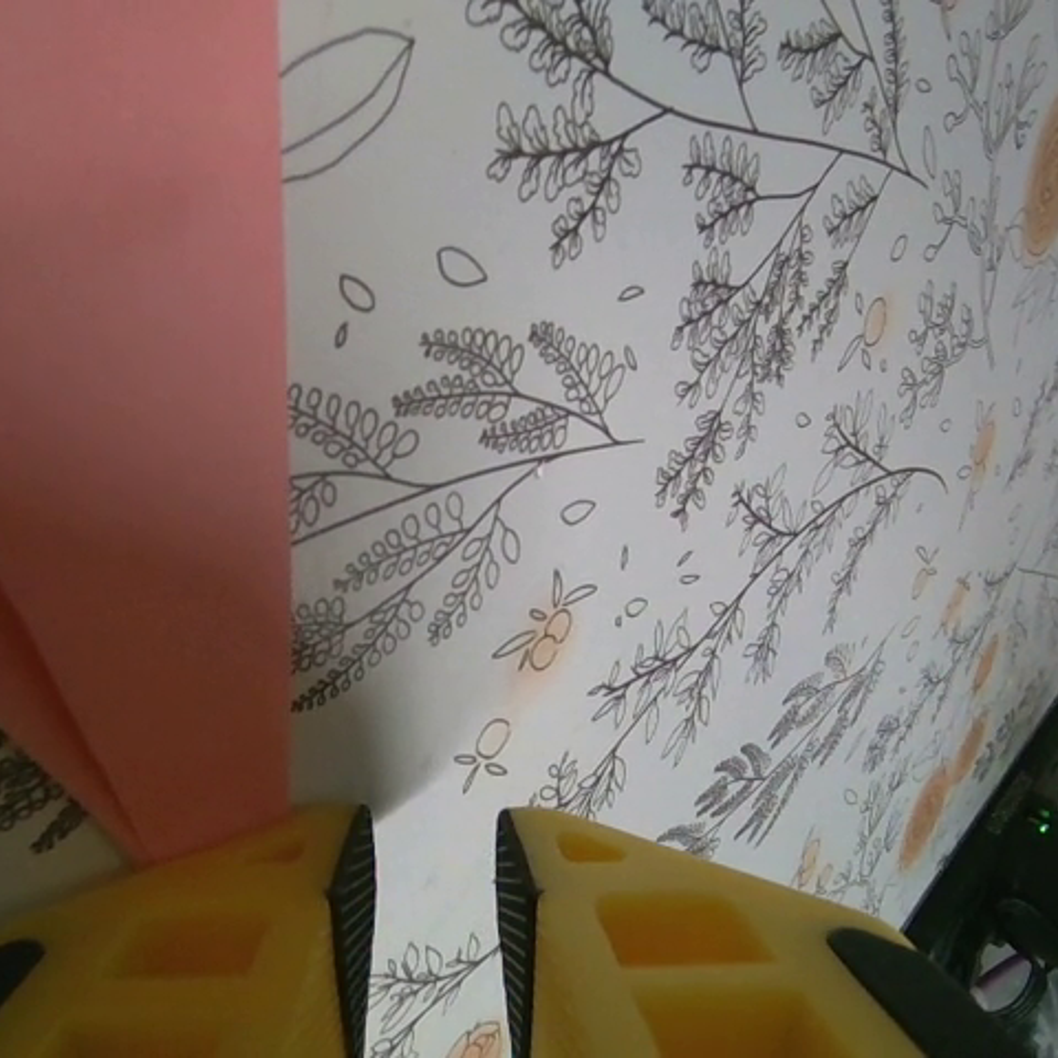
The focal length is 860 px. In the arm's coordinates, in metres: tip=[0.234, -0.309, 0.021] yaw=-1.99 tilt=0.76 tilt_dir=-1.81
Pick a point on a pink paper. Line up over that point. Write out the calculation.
Pink paper: pixel (29, 188)
Where the gripper would land: (388, 813)
Gap right in the image ~ -0.031 m
Gap up in the image ~ 0.066 m
Image right, in the arm's axes = (cos(yaw), sin(yaw)) = (cos(-1.99), sin(-1.99)) = (-0.407, -0.913)
Image up, in the arm's axes = (-sin(yaw), cos(yaw)) = (0.913, -0.407)
Move = gap right * image right + gap up * image up = -0.031 * (-0.407, -0.913) + 0.066 * (0.913, -0.407) = (0.073, 0.001) m
Goal = tip + move = (0.234, -0.309) + (0.073, 0.001) = (0.307, -0.308) m
Distance to move = sqrt(0.073**2 + 0.001**2) = 0.073 m
Lined up before the move (within 0.02 m)? 0.073 >= 0.02, so no
